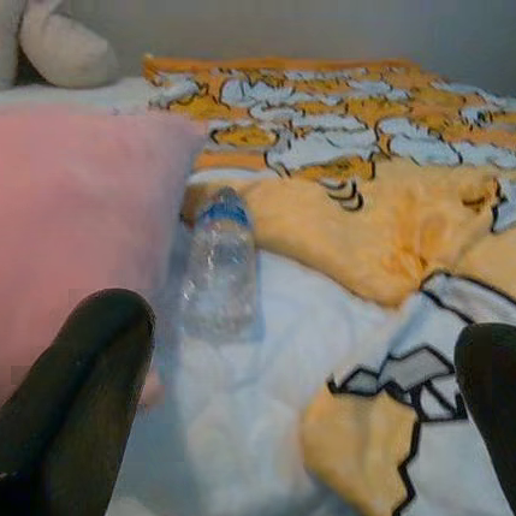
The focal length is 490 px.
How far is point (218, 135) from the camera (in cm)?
81.4
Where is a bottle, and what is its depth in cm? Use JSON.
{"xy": [219, 285], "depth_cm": 43.0}
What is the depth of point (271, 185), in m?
0.55
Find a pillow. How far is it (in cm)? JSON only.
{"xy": [22, 211], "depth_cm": 28.6}
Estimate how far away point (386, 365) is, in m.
0.36
